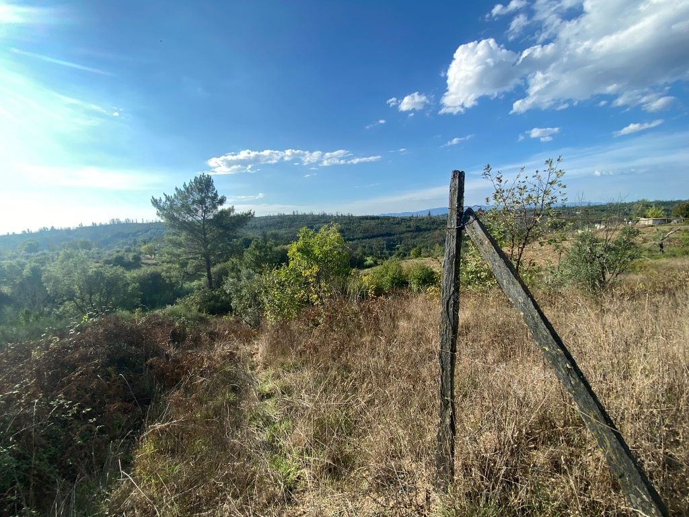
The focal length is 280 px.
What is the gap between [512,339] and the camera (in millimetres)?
4281

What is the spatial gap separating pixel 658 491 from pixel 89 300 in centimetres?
3007

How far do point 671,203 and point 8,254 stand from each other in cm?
7673

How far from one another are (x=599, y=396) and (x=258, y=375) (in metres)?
4.40

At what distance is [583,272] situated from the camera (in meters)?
7.10

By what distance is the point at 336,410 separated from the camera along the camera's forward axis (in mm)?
3080

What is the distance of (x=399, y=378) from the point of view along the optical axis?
11.3 feet

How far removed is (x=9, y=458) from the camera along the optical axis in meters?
2.58

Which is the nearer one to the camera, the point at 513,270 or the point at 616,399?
the point at 513,270

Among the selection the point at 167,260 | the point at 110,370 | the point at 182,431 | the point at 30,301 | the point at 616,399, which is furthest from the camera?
the point at 167,260

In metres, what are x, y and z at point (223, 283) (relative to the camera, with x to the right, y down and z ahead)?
(-11.71, 2.37, 27.23)

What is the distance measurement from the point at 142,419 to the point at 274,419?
1.87m

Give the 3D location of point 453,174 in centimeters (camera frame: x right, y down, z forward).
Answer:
(77, -60, 201)

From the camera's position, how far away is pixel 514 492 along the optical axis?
185 cm

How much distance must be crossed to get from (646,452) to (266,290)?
8.77 meters

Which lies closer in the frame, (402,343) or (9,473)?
(9,473)

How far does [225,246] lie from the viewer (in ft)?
97.9

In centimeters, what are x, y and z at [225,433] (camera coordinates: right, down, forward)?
(-132, 195, 315)

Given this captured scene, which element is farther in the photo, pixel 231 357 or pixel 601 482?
pixel 231 357

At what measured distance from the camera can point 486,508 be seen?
68.3 inches

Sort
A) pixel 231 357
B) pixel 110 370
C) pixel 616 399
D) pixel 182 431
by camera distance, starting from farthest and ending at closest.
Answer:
pixel 231 357 → pixel 110 370 → pixel 182 431 → pixel 616 399

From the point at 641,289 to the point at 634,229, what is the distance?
1.65 meters

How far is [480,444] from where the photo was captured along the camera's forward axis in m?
2.13
